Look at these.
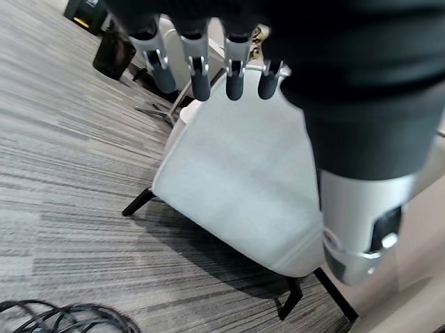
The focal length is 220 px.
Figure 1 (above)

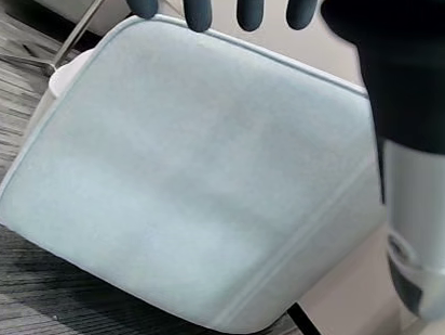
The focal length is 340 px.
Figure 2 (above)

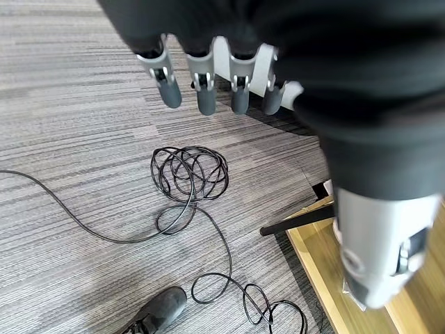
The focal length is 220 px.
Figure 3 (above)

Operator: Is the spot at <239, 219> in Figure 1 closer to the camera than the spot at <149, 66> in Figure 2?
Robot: no
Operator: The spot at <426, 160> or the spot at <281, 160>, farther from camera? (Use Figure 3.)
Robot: the spot at <281, 160>
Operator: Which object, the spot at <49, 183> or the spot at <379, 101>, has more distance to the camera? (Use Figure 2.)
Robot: the spot at <49, 183>
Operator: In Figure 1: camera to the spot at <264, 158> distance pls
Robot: approx. 17.9in
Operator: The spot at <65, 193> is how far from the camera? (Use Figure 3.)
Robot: approx. 20.8in
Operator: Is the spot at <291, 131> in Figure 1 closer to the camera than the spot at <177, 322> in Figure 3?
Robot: yes
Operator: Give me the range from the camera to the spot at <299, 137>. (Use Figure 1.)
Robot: approx. 16.9in
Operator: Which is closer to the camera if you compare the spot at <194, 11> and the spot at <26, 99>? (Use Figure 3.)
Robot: the spot at <194, 11>
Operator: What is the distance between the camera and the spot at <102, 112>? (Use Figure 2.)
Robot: approx. 16.9in
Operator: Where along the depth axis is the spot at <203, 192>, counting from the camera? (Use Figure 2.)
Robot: approx. 18.5in
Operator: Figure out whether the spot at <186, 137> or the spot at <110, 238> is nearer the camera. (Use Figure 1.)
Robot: the spot at <186, 137>
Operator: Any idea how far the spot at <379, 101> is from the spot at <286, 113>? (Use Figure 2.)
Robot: approx. 14.6in
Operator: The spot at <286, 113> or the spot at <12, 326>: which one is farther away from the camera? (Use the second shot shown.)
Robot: the spot at <12, 326>
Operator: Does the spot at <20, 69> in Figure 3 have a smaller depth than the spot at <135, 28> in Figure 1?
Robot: no
